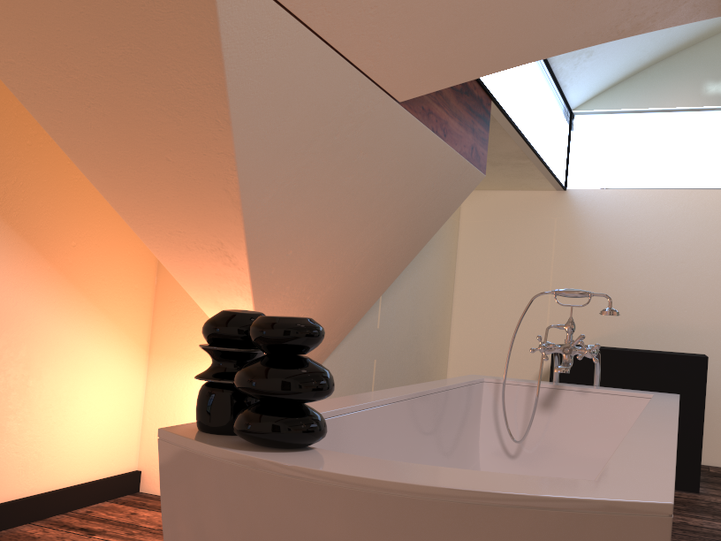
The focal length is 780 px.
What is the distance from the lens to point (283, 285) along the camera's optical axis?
287cm

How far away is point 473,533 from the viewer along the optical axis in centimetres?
100

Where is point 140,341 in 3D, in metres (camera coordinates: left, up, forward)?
(0.98, -0.32, 3.50)

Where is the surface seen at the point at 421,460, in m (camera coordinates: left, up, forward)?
(-0.18, -0.56, 2.31)

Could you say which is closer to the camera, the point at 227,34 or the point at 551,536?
the point at 551,536

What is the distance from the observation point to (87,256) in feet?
10.4

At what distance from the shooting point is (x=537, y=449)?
291 cm

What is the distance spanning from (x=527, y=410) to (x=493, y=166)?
2563mm

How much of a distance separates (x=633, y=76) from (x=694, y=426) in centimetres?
272

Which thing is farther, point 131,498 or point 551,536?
point 131,498

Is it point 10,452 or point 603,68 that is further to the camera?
point 603,68

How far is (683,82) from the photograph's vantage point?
5676mm

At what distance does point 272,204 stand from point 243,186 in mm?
198

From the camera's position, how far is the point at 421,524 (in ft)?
3.31

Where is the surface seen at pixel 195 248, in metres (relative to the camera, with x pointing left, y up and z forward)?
(0.54, 0.07, 2.56)

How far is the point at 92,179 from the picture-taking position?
93.2 inches

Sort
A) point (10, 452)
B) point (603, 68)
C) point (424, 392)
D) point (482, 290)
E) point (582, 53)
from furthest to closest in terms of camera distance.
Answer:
point (482, 290) > point (603, 68) > point (582, 53) > point (10, 452) > point (424, 392)

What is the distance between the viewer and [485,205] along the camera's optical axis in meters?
6.12

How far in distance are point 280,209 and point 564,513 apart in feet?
5.36

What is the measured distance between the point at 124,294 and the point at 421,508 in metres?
2.62

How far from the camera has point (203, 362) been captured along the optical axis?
3437 mm

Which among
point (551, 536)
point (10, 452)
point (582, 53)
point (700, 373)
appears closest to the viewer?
point (551, 536)

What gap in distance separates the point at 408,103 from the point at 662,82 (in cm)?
380
